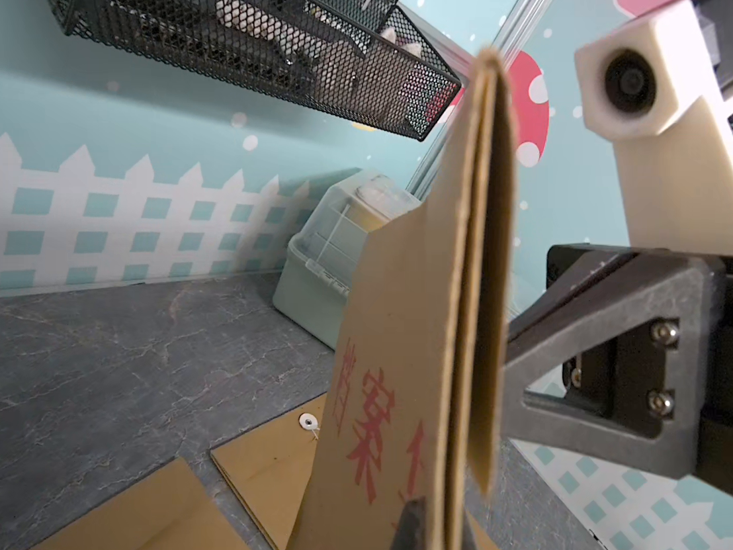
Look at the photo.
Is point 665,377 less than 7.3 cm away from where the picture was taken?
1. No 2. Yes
1

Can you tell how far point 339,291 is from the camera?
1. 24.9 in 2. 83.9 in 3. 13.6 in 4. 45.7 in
1

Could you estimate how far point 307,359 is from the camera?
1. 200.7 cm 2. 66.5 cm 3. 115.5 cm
2

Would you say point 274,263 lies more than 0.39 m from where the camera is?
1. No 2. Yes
2

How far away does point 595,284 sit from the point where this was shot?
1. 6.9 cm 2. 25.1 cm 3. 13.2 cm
3

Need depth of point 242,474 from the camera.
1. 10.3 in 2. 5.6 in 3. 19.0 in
3

